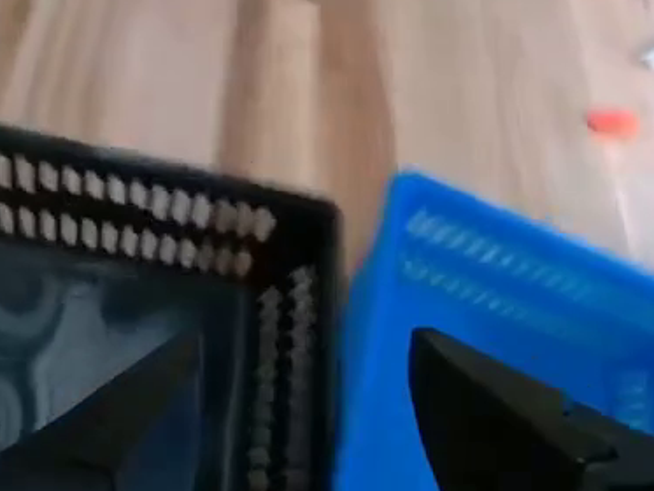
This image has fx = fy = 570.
Operator: Would the centre of the photo get closer to the blue basket at (630,341) if the blue basket at (630,341) were nudged slightly rightward?
Robot: No.
Operator: Suppose the photo fades out column by column, beginning on the left. Is the blue basket at (630,341) gone before the middle of the picture?
Robot: No.
